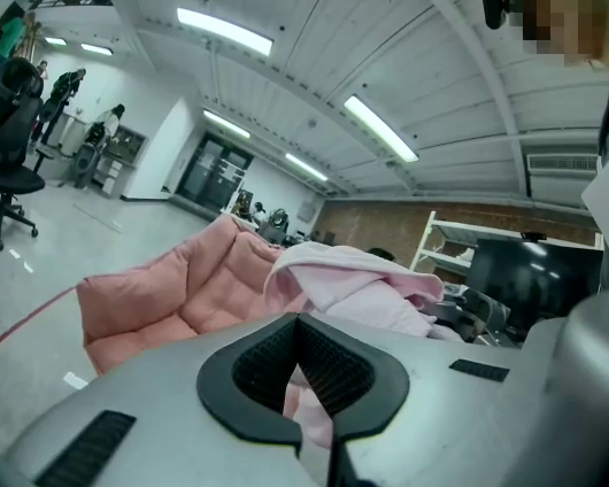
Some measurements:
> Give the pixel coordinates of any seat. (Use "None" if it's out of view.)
<174, 292>
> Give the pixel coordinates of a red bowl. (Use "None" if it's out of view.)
None
